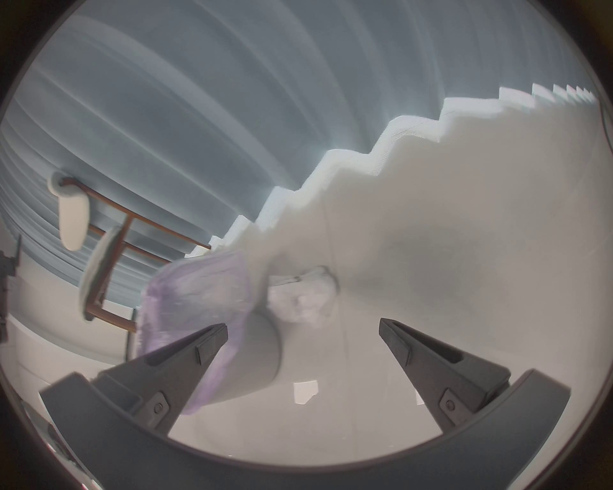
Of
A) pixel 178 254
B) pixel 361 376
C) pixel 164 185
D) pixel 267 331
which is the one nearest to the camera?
pixel 361 376

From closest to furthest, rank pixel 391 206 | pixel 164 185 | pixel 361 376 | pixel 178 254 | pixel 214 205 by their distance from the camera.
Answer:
pixel 361 376, pixel 391 206, pixel 164 185, pixel 214 205, pixel 178 254

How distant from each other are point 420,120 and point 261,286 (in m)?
0.576

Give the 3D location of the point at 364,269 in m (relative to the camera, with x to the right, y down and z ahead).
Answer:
(0.098, 0.039, 0.267)

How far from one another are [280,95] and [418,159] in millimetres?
320

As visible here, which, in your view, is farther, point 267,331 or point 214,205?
point 214,205

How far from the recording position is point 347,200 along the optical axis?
13.48 inches

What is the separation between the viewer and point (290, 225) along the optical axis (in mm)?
436

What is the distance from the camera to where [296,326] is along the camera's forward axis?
0.303m

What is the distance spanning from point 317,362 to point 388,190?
33.7 cm

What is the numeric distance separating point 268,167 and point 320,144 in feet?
0.512

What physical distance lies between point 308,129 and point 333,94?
0.146 metres

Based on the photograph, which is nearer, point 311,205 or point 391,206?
point 391,206

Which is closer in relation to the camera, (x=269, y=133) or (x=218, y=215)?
(x=269, y=133)

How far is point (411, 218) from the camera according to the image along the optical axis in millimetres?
244

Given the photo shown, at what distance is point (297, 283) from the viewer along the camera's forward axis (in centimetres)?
26.6

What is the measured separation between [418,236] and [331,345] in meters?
0.225

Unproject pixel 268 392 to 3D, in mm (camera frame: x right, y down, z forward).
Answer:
(-77, 306, 271)

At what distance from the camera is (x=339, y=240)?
0.321 metres

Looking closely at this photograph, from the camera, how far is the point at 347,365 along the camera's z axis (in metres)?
0.220

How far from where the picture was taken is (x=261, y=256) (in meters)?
0.461

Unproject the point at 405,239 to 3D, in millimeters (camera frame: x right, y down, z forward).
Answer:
(160, -11, 239)

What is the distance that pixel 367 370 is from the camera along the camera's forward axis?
200mm
